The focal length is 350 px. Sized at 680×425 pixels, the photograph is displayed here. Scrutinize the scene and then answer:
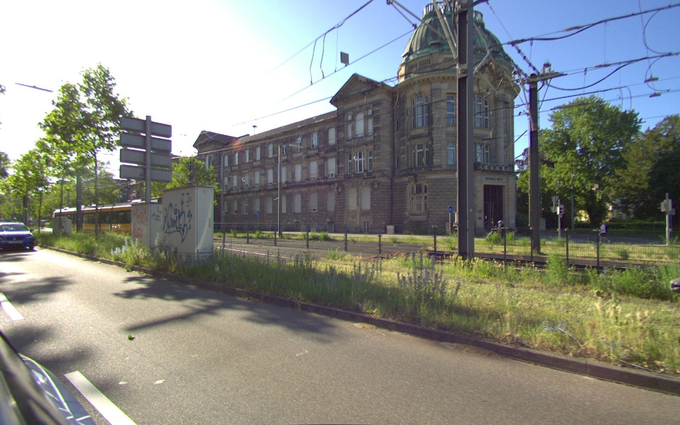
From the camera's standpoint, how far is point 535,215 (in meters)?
14.8

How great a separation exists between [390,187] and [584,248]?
26598 millimetres

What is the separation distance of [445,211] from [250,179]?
3609 centimetres

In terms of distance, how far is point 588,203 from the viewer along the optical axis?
198 feet

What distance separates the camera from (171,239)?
31.8 feet

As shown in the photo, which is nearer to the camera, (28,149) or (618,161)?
(28,149)

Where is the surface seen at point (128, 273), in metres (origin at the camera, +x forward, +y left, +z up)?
(9.28, 5.42, -1.59)

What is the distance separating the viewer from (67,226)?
28731 mm

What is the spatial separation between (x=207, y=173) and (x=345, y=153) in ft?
90.2

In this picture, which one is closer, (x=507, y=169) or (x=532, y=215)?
(x=532, y=215)

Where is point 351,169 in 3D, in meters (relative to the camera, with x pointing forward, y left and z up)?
(45.37, -2.16, 5.26)

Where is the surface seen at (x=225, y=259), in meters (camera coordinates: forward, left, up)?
(8.25, 2.55, -1.10)

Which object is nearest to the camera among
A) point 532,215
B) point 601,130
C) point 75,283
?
point 75,283

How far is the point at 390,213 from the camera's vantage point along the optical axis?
42514mm

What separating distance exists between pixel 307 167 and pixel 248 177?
15.4 meters

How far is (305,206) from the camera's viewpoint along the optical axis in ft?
171

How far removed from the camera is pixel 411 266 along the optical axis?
10058mm

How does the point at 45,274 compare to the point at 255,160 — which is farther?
the point at 255,160

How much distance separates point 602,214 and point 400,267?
210 feet

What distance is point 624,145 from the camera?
198 ft

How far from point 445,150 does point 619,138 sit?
3804 cm

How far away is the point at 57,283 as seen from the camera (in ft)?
26.8

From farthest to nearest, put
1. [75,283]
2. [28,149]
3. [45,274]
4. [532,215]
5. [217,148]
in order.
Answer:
[217,148]
[28,149]
[532,215]
[45,274]
[75,283]
